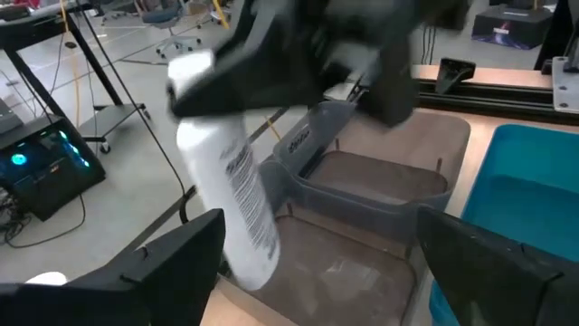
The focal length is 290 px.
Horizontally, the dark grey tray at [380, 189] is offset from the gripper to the right.
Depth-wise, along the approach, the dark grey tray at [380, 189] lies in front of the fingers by 9.8 inches.
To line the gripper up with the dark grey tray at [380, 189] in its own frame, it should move 4.1 inches to the right and 4.0 inches down.
